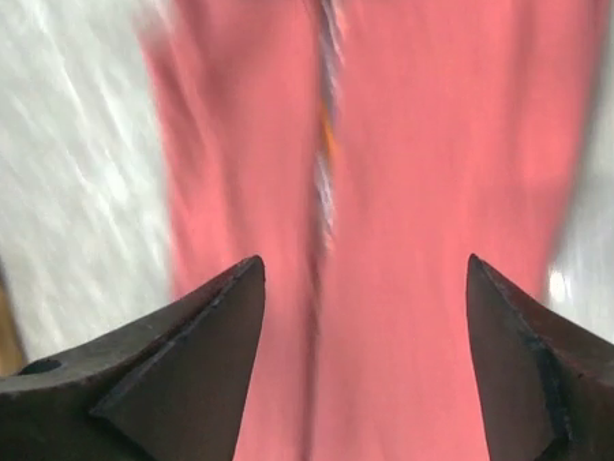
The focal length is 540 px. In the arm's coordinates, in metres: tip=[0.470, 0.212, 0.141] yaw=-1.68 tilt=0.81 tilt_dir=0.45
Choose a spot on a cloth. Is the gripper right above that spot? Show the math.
Cloth: pixel (470, 44)
Spot straight below the gripper: (499, 196)
Error right in the picture ≈ -0.017 m
Error up in the picture ≈ 0.069 m
Picture right, in the arm's axes = (cos(yaw), sin(yaw)) = (cos(-1.68), sin(-1.68)) = (-0.109, -0.994)
Picture up, in the arm's axes = (-sin(yaw), cos(yaw)) = (0.994, -0.109)
Move = error right × picture right + error up × picture up = -0.017 × (-0.109, -0.994) + 0.069 × (0.994, -0.109) = (0.070, 0.009) m
Goal = tip + move = (0.470, 0.212) + (0.070, 0.009) = (0.540, 0.221) m
Length of the move = √(0.070² + 0.009²) = 0.071 m
Lined up (within 0.02 m)? 0.071 ≥ 0.02, so no
